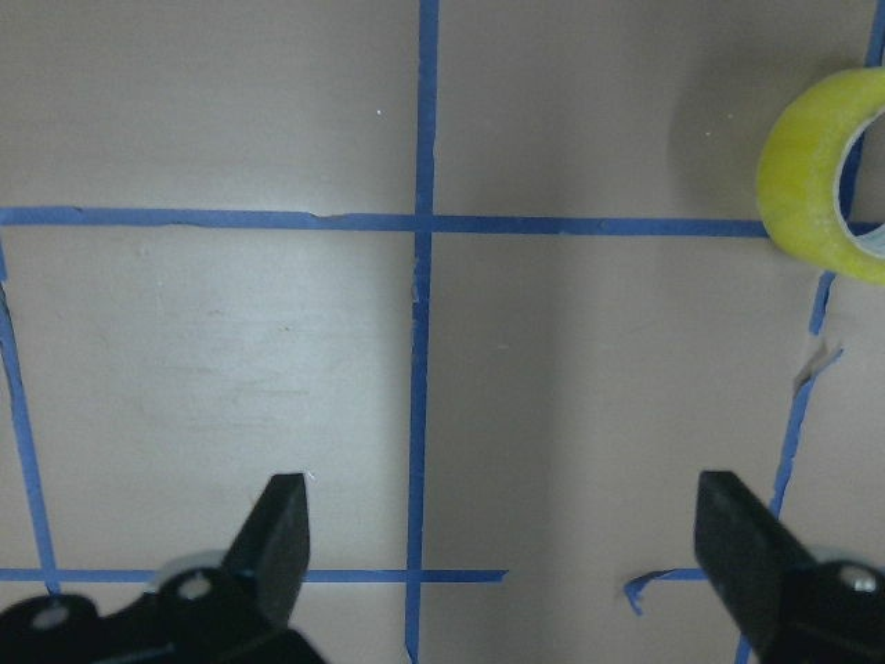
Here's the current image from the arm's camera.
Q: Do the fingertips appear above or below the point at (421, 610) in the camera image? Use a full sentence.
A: In the camera image, the fingertips are above the point at (421, 610).
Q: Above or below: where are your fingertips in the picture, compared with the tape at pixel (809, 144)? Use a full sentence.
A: The fingertips appear below the tape at pixel (809, 144) in the picture.
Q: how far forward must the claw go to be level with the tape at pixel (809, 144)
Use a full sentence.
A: Looking down the gripper's axis, the fingertips are behind the tape at pixel (809, 144) by 18.4 centimetres.
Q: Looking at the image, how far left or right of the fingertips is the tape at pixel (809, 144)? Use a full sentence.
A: Measured sideways from the fingers, the position of the tape at pixel (809, 144) is 15.9 centimetres to the right.
